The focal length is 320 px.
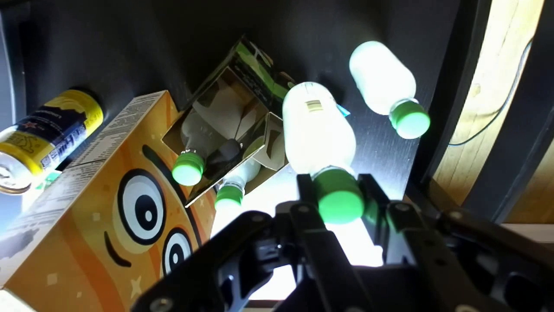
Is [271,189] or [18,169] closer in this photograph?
[18,169]

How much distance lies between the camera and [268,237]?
117mm

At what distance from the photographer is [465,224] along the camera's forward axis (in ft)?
0.37

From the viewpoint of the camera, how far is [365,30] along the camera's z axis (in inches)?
14.35

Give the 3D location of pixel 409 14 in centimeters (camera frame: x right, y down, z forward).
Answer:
(14.6, -16.0, 35.5)

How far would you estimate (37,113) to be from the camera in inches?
13.72

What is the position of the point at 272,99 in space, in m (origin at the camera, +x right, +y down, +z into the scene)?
(-0.006, -0.056, 0.304)

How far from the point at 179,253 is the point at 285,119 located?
20.8 centimetres

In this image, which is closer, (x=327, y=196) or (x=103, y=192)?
(x=327, y=196)

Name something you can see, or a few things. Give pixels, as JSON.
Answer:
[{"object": "clear bottle", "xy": [318, 130]}]

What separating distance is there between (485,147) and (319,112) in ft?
4.53

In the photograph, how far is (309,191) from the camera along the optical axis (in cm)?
14.5

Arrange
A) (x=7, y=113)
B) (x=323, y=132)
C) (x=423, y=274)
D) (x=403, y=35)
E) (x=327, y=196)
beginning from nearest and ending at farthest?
(x=423, y=274) < (x=327, y=196) < (x=323, y=132) < (x=403, y=35) < (x=7, y=113)

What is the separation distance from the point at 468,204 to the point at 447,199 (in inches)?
2.40

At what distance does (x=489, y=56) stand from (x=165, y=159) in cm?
121.4

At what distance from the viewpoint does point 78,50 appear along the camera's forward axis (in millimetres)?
384

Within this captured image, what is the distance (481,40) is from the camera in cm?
39.2

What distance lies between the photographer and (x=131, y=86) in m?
0.41
